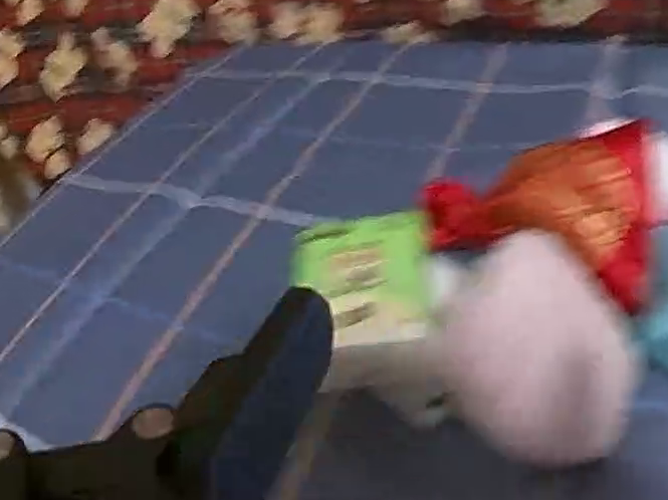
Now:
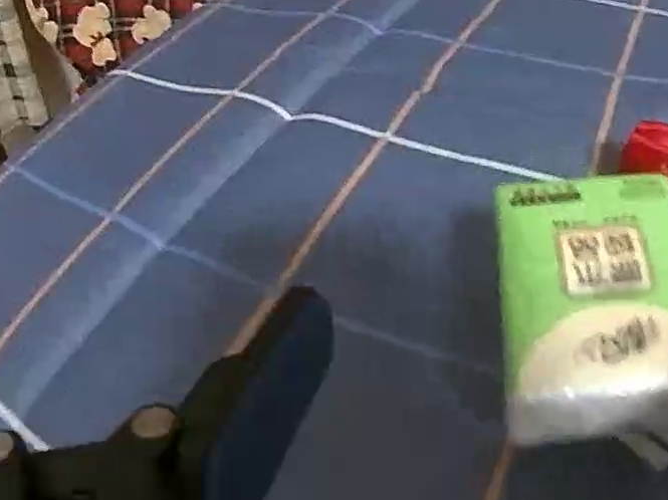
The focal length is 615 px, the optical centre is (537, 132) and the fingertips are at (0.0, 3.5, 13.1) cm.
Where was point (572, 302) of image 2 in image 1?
[329, 297]
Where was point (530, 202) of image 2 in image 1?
[317, 238]
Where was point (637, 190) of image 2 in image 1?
[392, 224]
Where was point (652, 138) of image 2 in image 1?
[440, 190]
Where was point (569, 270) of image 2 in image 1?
[331, 277]
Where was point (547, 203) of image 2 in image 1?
[327, 237]
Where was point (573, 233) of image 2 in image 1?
[338, 254]
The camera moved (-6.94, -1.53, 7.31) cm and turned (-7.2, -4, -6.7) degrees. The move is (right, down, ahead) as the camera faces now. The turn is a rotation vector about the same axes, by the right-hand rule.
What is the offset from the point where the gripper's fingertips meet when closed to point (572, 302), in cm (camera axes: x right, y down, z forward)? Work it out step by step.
In image 1: (329, 297)
Lens distortion: too large to triangulate
Depth ≈ 13.3 cm
Right of the camera = (x - centre x) · depth / focal length = (572 - 537) · 13.3 / 615 = 0.8 cm
Down from the camera = (y - centre y) · depth / focal length = (302 - 132) · 13.3 / 615 = 3.7 cm
From the fingertips = (right, down, depth) - fingertips = (0.8, 3.7, 13.3) - (0.0, 3.5, 13.1) = (0.8, 0.2, 0.2) cm
Would closing now pinch that exact spot? yes
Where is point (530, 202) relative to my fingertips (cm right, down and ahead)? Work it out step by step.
In image 1: (317, 238)
Lens distortion: too large to triangulate
Depth ≈ 16.1 cm
Right of the camera = (x - centre x) · depth / focal length = (530 - 537) · 16.1 / 615 = -0.2 cm
Down from the camera = (y - centre y) · depth / focal length = (202 - 132) · 16.1 / 615 = 1.8 cm
From the fingertips = (right, down, depth) - fingertips = (-0.2, 1.8, 16.1) - (0.0, 3.5, 13.1) = (-0.2, -1.7, 3.0) cm
Would closing now pinch that exact spot? no
